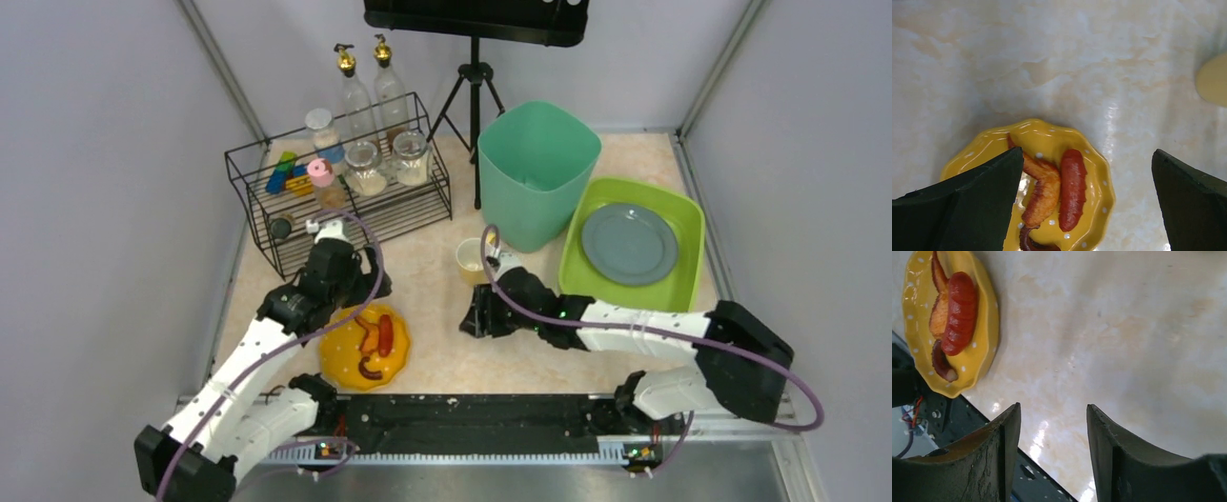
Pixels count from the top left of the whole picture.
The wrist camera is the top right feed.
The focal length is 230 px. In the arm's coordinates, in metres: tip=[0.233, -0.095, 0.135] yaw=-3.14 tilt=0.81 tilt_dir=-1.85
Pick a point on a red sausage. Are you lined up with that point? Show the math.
Red sausage: pixel (1073, 188)
Where the gripper would land if lowered straight down: (1058, 133)
Gap right in the image ≈ 0.013 m
Gap up in the image ≈ -0.058 m
Image right, in the arm's axes = (cos(yaw), sin(yaw)) = (cos(-3.14), sin(-3.14)) = (-1.000, -0.002)
Image up, in the arm's axes = (-sin(yaw), cos(yaw)) = (0.002, -1.000)
Move = gap right × image right + gap up × image up = 0.013 × (-1.000, -0.002) + (-0.058) × (0.002, -1.000) = (-0.013, 0.058) m
Target = tip + move = (0.233, -0.095) + (-0.013, 0.058) = (0.220, -0.037) m
Distance to move = √((-0.013)² + 0.058²) = 0.059 m
Lined up (within 0.02 m)? 0.059 ≥ 0.02, so no
